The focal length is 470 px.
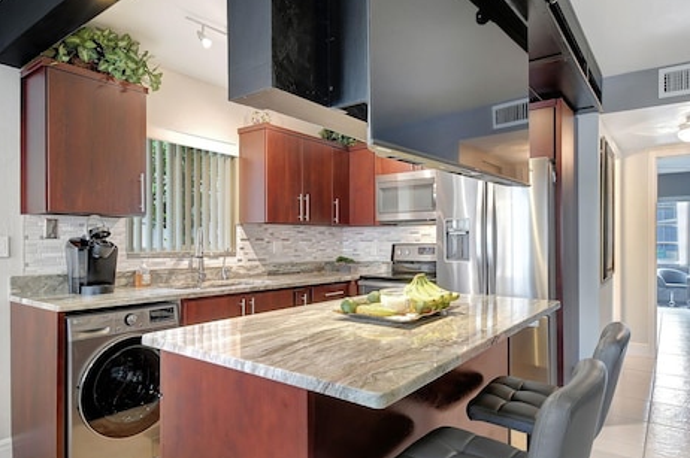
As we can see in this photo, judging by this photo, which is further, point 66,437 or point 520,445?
point 520,445

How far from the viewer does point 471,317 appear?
1.89 metres

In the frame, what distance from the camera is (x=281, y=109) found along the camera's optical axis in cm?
141

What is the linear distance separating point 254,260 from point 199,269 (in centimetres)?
65

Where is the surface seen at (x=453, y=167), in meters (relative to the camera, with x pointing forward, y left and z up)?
(1.91, -0.44, 0.25)

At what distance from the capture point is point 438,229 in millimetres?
3736

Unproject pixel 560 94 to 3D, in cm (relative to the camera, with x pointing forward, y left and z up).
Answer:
(341, -154, 96)

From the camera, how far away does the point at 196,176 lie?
3712 millimetres

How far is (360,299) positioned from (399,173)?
2.44 meters

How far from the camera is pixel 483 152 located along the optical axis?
6.50 ft

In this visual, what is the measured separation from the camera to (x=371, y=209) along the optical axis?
4484 mm

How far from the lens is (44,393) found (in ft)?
7.54

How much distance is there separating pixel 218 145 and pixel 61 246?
1478 millimetres

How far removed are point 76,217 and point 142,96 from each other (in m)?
0.87

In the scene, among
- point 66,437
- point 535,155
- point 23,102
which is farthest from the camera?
point 535,155

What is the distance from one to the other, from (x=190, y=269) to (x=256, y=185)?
34.4 inches

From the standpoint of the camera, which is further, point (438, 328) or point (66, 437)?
point (66, 437)

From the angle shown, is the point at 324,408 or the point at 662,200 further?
the point at 662,200

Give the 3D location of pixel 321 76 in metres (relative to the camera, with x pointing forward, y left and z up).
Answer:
(1.37, 0.07, 0.45)

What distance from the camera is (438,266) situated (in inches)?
147

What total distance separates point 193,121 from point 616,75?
335cm

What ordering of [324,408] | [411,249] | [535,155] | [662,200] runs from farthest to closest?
1. [662,200]
2. [411,249]
3. [535,155]
4. [324,408]

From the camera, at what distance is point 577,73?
2924mm
